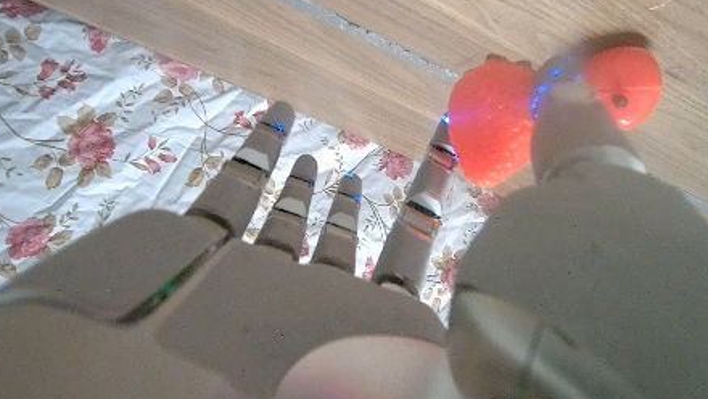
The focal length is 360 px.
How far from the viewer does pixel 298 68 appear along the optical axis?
44.3 centimetres

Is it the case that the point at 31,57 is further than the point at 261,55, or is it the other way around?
the point at 31,57

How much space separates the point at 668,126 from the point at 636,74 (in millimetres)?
146

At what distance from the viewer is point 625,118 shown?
255 millimetres

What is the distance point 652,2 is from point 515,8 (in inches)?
3.30

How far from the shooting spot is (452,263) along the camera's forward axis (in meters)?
0.63

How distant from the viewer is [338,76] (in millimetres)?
434

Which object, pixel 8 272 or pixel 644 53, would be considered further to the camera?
pixel 8 272

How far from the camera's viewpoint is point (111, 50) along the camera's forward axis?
20.11 inches

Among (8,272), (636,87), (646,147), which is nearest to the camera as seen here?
(636,87)

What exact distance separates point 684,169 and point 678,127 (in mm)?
104

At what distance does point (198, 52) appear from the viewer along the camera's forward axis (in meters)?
0.48

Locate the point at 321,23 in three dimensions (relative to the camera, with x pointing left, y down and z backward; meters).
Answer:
(0.032, -0.159, -0.345)

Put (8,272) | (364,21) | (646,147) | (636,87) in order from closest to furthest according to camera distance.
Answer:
(636,87) < (364,21) < (646,147) < (8,272)

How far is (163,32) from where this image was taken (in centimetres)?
45.8

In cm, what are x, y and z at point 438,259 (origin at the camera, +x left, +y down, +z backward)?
(-14.7, 9.5, -62.3)

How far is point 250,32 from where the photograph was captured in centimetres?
39.9

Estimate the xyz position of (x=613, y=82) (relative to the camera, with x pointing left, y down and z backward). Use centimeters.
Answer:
(-18.8, -7.8, -24.9)

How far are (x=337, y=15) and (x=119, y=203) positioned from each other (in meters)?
0.39

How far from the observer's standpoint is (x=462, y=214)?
2.133ft

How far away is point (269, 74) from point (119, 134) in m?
0.22

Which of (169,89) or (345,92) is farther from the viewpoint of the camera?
(169,89)

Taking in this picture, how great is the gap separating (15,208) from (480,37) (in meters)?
0.58
